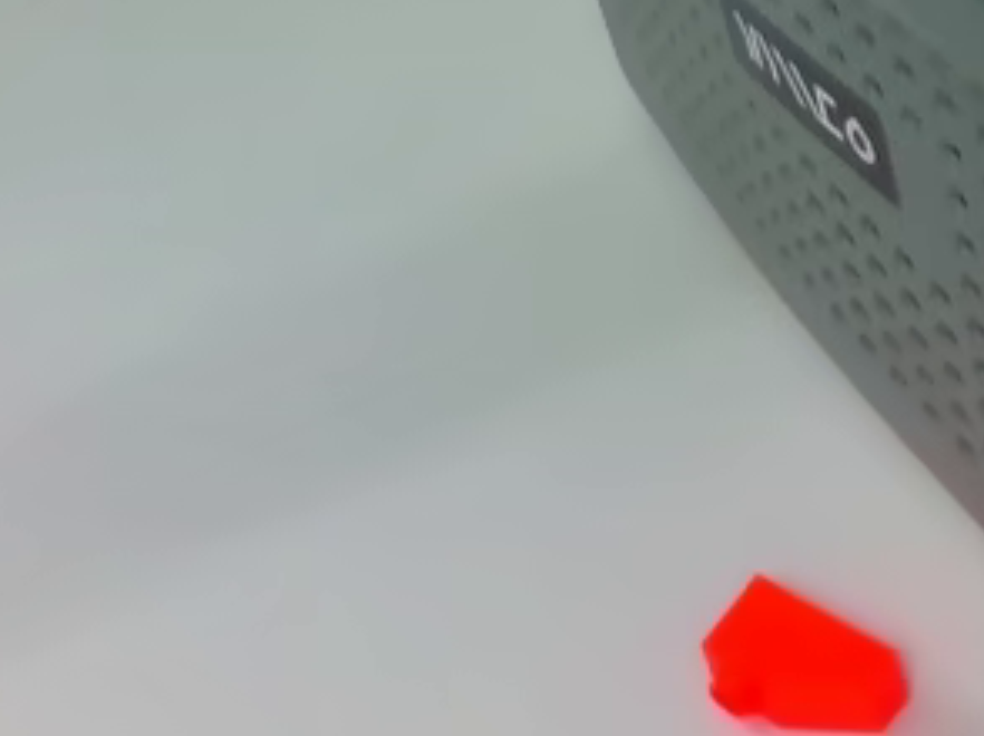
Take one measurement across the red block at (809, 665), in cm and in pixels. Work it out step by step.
Real size ≈ 2.3 cm
Endpoints: (775, 728), (836, 616)
Apparent size = sqrt((836 - 775)^2 + (728 - 616)^2) = 128 px
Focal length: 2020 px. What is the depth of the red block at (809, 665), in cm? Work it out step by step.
Distance = focal length * real size / apparent size = 2020 * 2.3 / 128 = 36.3 cm
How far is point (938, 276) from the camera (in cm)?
34.1
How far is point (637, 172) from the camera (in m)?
0.497
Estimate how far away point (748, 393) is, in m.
0.436
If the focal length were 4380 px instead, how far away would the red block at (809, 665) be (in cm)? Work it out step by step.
Distance = focal length * real size / apparent size = 4380 * 2.3 / 128 = 78.7 cm
